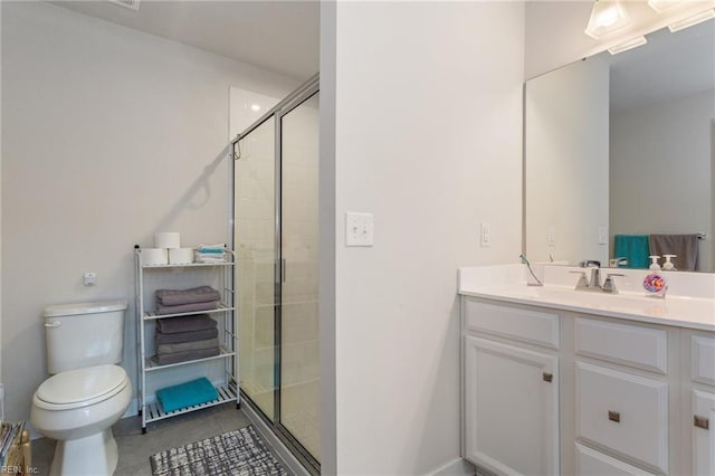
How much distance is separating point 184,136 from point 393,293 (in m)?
1.99

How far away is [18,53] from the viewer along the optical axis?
76.3 inches

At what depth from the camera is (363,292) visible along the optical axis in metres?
1.24

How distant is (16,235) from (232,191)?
1.24m

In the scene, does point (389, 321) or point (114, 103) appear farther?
point (114, 103)

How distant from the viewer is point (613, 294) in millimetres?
1515

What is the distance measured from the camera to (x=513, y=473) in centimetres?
133

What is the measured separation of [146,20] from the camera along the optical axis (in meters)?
2.18

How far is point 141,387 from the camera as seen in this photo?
2.14 m

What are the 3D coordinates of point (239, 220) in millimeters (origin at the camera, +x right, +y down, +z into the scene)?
(-876, -129, 2537)

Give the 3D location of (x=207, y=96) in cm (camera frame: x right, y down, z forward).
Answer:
(-111, -104, 252)

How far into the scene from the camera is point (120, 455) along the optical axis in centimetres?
177

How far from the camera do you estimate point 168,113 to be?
2.37 m

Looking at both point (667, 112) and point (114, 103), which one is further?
point (114, 103)

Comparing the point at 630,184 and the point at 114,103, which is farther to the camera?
the point at 114,103

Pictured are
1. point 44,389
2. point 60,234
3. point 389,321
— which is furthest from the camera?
point 60,234

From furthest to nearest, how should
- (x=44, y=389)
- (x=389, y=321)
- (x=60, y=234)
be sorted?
1. (x=60, y=234)
2. (x=44, y=389)
3. (x=389, y=321)

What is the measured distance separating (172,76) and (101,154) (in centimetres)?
72

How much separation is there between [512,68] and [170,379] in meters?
2.93

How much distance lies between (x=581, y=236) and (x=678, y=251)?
371mm

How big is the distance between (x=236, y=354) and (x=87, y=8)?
7.76 feet

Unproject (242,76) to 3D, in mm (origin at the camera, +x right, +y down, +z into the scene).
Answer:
(-900, -1269, 2684)

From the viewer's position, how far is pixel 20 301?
193 centimetres
